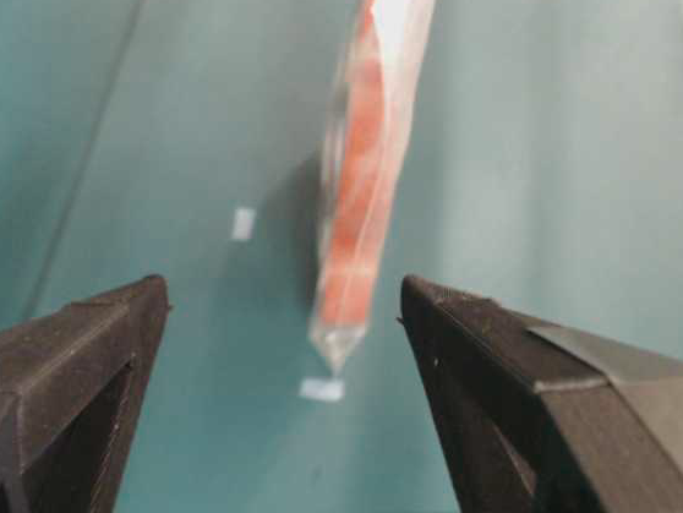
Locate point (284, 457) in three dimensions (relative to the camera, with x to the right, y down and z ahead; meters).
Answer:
(-0.021, 0.074, 0.286)

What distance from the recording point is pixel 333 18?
1.409ft

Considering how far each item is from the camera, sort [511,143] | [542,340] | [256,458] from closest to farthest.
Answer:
1. [542,340]
2. [256,458]
3. [511,143]

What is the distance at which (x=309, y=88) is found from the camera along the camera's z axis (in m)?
0.396

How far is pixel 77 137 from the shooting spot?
0.361 meters

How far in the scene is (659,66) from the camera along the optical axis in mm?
438

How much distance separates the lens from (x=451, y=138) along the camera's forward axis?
0.387 m

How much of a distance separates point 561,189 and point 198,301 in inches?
7.14

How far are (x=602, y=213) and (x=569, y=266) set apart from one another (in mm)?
38

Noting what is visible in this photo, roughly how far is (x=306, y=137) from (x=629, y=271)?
0.161 meters

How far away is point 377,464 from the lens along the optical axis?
289mm

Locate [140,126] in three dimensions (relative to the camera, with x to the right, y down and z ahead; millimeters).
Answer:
(-96, -62, 370)

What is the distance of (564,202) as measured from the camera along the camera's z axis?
37.3 centimetres

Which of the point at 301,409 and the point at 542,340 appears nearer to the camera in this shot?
the point at 542,340

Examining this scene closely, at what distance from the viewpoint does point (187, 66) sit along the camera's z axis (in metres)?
0.396

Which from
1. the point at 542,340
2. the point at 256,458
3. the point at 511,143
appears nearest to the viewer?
the point at 542,340

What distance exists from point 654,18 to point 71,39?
331 mm

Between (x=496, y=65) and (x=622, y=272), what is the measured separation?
137 mm

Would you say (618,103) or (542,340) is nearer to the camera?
(542,340)

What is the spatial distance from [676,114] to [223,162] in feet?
0.789

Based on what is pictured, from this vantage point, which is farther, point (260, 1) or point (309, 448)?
point (260, 1)

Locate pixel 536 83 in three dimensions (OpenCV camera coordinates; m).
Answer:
(0.104, -0.092, 0.418)

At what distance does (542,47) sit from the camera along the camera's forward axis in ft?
1.430
